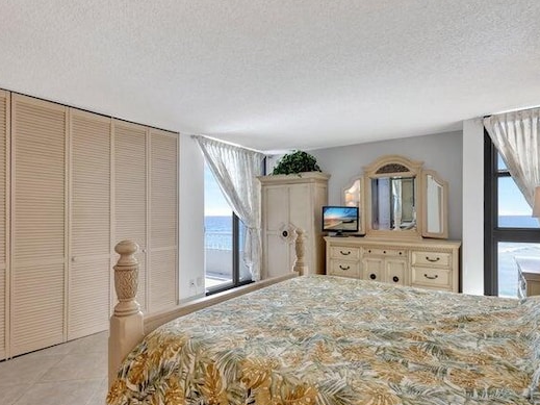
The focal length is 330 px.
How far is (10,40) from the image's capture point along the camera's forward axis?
1968 millimetres

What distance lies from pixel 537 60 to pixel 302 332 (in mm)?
2334

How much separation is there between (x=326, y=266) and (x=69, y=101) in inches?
141

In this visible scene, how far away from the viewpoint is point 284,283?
2386mm

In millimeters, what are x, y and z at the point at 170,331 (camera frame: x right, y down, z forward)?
(-428, 554, 1433)

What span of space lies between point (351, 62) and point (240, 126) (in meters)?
1.85

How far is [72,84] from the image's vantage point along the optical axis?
2.65 metres

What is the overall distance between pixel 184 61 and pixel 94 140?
1727 mm

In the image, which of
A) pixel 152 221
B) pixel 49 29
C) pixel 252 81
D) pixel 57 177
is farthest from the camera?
pixel 152 221

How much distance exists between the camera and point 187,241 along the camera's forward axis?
4.34 m

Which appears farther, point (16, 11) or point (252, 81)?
point (252, 81)

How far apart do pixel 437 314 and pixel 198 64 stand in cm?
208

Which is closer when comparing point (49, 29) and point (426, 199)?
point (49, 29)

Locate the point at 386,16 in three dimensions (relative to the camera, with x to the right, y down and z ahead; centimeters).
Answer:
(60, -95, 171)

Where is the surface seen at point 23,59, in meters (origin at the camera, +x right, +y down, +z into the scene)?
(-1.60, -0.93, 2.23)

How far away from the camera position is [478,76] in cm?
243

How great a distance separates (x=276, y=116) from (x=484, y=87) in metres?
1.82

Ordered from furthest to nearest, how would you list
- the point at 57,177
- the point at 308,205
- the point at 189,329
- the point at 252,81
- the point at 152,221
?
the point at 308,205
the point at 152,221
the point at 57,177
the point at 252,81
the point at 189,329

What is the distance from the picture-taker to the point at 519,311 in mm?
1676

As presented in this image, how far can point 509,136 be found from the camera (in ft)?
11.0

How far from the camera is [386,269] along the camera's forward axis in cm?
408

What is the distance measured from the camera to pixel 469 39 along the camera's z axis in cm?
191
